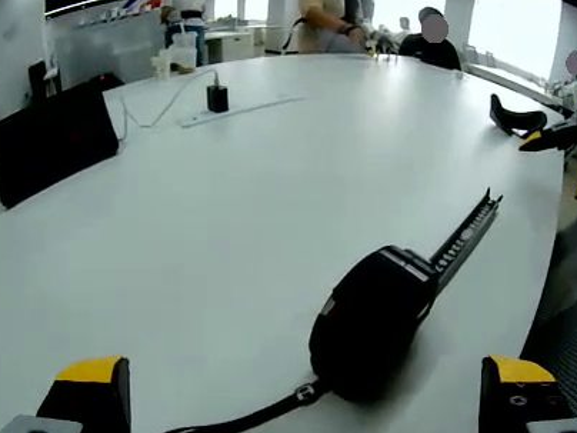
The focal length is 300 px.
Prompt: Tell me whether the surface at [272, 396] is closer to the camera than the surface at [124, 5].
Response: Yes.

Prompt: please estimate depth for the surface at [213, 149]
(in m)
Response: 0.444 metres.

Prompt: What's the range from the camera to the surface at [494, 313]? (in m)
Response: 0.215 metres.

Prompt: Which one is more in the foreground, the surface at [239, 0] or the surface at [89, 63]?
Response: The surface at [89, 63].

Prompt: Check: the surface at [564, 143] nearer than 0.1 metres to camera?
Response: No.

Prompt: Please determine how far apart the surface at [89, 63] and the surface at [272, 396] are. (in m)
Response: 1.178 metres.

